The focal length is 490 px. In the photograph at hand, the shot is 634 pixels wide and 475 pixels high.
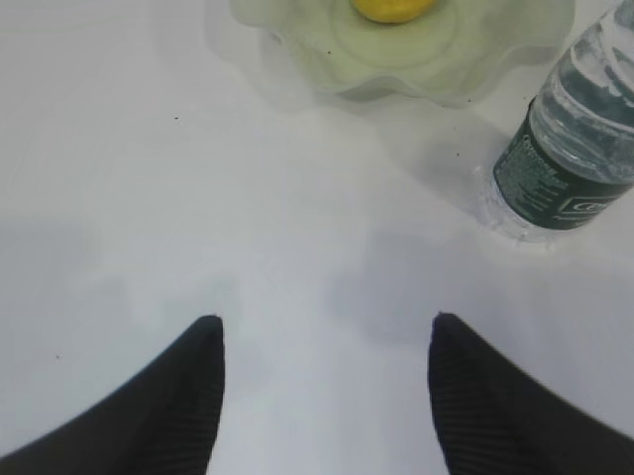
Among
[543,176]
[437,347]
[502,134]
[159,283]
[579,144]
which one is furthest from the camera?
[502,134]

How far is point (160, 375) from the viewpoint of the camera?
0.088 meters

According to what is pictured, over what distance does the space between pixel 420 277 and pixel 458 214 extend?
0.048 meters

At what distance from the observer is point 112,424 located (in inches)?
2.90

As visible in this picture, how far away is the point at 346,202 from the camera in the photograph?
301 mm

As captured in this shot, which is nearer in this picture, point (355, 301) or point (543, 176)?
point (543, 176)

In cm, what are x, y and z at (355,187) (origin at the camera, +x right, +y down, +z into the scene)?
(2.4, -2.2, 30.5)

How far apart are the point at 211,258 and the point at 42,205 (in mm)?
114

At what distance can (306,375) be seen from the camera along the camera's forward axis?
0.853 ft

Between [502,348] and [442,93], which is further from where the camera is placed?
[442,93]

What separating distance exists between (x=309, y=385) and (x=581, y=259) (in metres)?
0.169

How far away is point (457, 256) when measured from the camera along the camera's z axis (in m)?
0.284

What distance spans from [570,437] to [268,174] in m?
0.257

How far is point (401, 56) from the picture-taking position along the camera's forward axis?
346 millimetres

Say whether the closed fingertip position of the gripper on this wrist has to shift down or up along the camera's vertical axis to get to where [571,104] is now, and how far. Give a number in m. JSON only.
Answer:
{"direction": "up", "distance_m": 0.079}

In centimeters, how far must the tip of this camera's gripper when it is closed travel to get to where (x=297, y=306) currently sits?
15.6

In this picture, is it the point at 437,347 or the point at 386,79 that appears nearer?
the point at 437,347

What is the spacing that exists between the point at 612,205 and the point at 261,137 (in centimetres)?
22.0

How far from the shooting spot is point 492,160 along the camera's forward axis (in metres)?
0.311

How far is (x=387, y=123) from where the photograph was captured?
32.4cm

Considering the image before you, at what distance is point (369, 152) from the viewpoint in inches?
12.40

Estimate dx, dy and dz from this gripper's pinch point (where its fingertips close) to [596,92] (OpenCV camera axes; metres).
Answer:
(0.103, -0.080, 0.064)

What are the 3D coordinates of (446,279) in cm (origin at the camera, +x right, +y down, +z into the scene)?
(7.4, 3.3, 27.9)

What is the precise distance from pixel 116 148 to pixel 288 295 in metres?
0.152

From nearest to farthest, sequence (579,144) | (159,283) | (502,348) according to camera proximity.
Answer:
(579,144) → (502,348) → (159,283)

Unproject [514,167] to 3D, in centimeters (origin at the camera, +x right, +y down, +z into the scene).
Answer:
(9.9, -2.7, 24.7)

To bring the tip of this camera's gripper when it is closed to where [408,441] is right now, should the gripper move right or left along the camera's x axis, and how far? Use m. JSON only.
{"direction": "right", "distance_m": 0.043}
